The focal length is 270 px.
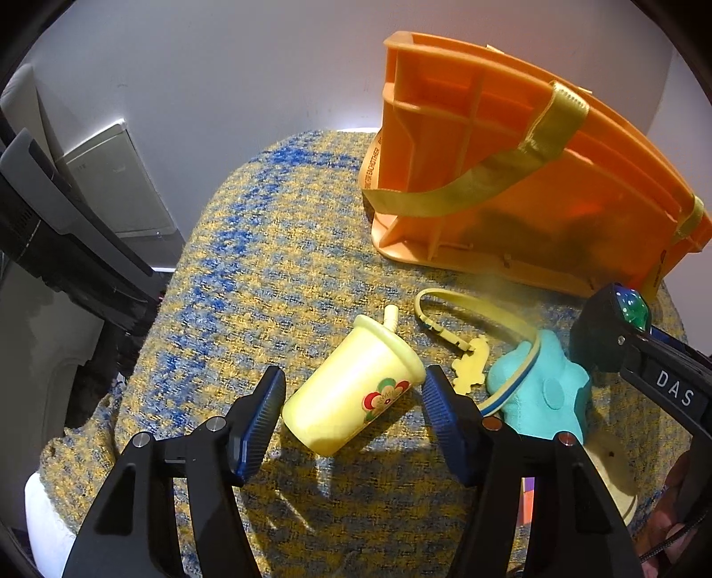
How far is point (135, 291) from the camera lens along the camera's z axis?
482 millimetres

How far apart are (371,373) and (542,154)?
0.125m

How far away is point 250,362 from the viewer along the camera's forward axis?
0.489 ft

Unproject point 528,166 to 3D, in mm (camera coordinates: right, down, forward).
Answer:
(85, -62, 100)

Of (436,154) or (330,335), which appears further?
(330,335)

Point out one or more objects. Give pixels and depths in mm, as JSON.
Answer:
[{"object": "teal plush toy", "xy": [543, 391], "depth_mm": 117}, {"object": "pale yellow lidded cup", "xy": [352, 396], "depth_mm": 101}, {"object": "yellow-and-blue woven cloth", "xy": [267, 267], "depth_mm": 183}, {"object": "yellow clip strap", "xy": [467, 311], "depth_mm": 167}]

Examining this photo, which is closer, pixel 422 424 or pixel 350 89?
pixel 422 424

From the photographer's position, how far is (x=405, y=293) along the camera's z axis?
0.570 ft

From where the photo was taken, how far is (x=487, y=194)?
0.403 ft

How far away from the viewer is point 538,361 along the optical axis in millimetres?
126

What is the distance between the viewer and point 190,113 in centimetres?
29.7

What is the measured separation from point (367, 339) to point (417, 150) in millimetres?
90

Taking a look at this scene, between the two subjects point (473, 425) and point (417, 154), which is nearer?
point (473, 425)

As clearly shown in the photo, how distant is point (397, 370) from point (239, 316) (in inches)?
4.29

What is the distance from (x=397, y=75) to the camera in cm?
8.4

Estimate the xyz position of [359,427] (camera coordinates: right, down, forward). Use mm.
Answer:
(3, 55, 105)

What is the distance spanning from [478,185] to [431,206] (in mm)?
30

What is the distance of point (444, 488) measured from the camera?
0.113 metres
